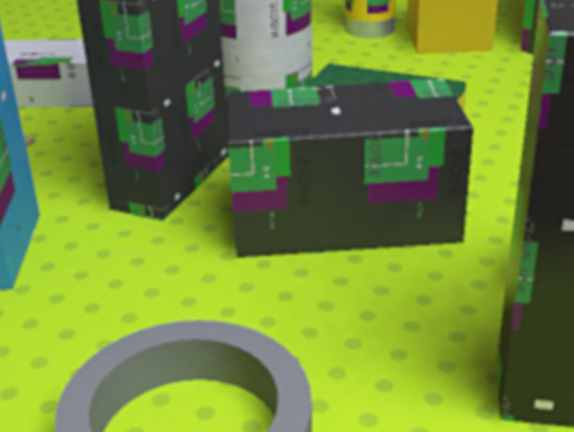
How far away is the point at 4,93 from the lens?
45.4cm

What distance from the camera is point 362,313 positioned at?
1.408 ft

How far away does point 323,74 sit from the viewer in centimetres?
61.5

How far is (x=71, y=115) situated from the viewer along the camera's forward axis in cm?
64.0

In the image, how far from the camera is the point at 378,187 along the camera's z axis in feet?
1.493

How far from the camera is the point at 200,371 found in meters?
0.388

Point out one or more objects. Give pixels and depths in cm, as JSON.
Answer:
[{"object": "block", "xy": [452, 4], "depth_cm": 69.7}, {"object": "box", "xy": [348, 167], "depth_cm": 44.7}]

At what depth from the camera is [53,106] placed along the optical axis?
651 mm
